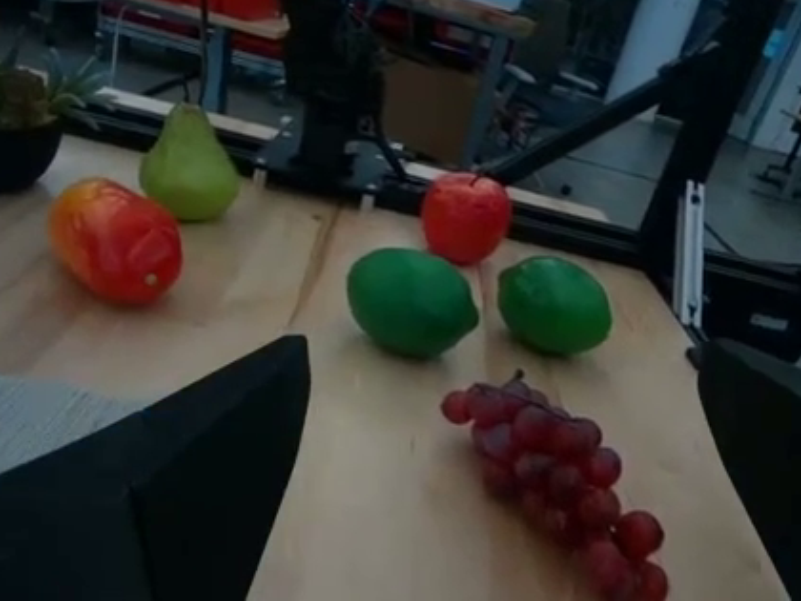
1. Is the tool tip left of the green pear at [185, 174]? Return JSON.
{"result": false}
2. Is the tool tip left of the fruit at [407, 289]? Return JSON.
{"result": false}
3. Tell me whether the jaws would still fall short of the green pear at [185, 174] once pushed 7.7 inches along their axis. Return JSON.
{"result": true}
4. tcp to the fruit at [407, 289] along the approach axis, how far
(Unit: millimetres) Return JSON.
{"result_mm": 260}
